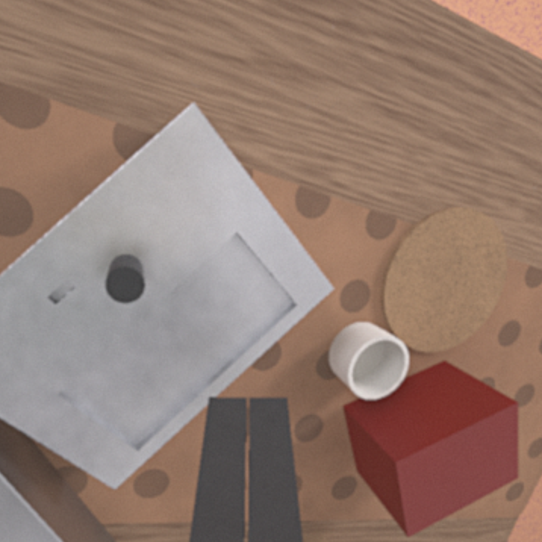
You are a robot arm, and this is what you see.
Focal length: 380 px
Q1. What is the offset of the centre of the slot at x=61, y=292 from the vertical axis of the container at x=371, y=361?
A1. 172mm.

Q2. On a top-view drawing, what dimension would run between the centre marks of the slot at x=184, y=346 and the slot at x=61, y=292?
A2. 55mm.

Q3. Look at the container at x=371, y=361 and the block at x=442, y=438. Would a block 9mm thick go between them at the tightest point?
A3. Yes.

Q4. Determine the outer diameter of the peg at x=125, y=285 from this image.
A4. 13mm.

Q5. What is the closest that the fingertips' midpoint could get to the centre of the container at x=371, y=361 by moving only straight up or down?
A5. 100mm.

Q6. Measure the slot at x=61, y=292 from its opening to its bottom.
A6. 5mm.

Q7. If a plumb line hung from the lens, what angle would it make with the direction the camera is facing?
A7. 23 deg.

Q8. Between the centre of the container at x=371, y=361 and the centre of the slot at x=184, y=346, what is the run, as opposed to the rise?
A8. 118mm.

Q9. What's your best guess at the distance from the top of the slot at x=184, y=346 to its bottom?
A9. 5mm.

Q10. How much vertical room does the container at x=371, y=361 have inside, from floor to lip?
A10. 21mm.

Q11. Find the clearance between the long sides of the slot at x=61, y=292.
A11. 4mm.

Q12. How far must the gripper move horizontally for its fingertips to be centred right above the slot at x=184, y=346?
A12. 18mm.

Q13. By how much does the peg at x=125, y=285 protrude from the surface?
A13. 25mm.

